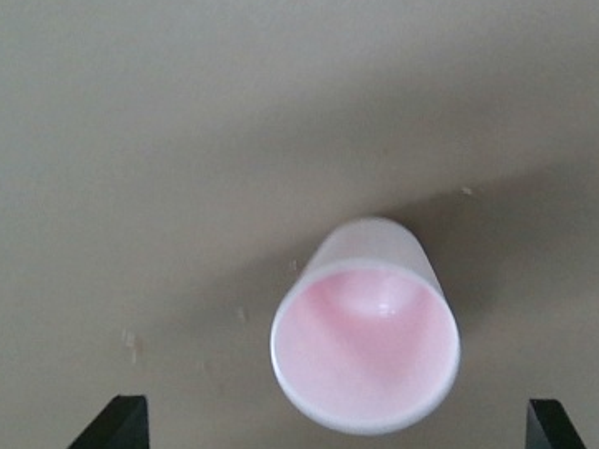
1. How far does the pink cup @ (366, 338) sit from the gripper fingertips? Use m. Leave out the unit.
0.170
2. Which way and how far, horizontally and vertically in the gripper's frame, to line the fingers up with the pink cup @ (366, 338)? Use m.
0.003 to the right, then 0.039 down
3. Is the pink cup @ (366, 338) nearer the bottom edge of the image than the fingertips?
no
